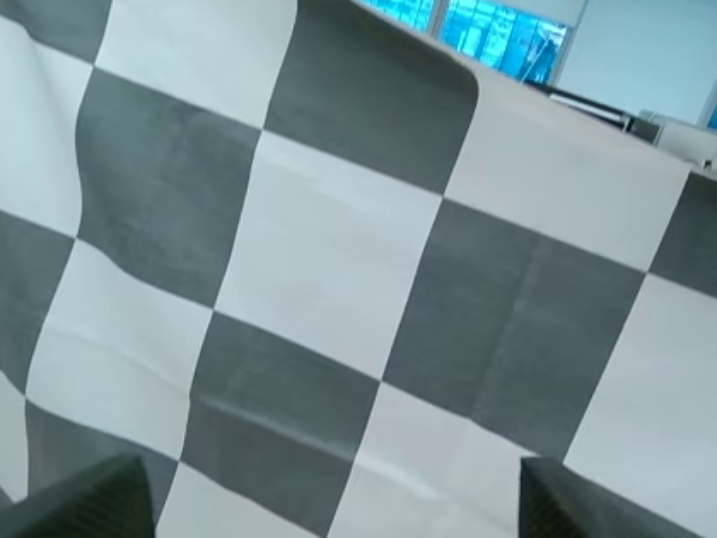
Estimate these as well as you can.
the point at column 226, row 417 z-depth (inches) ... 22.7
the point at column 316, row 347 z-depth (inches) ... 21.1
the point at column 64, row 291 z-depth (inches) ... 24.0
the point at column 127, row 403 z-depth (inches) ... 23.8
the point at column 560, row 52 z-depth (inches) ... 201.8
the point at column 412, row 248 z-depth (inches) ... 19.2
